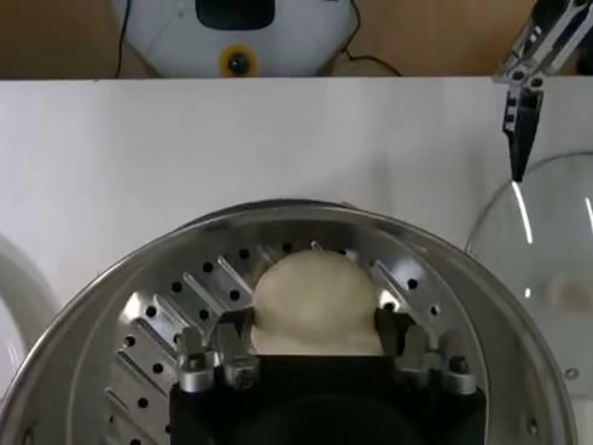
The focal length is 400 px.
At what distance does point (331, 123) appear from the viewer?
41.0 cm

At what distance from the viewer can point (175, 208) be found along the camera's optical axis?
394 millimetres

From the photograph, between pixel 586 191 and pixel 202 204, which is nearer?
pixel 202 204

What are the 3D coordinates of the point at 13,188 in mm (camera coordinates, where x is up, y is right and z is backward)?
(32, -268, -376)

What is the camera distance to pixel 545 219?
43.9 cm

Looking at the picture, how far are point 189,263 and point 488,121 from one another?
355 millimetres

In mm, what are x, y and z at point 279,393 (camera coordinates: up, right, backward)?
(-61, -6, -141)

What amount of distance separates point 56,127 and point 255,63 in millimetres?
579

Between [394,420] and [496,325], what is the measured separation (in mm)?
147

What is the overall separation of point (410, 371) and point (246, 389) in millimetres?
60

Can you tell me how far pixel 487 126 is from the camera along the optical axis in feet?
1.411

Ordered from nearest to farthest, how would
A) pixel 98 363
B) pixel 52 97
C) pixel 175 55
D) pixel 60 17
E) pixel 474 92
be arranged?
pixel 98 363 → pixel 52 97 → pixel 474 92 → pixel 175 55 → pixel 60 17

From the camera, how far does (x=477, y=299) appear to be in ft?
0.817

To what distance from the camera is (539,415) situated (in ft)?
0.736

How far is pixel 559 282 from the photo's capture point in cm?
41.1

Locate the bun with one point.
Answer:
[313, 302]

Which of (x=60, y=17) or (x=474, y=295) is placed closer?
(x=474, y=295)

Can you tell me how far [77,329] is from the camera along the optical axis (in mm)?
202
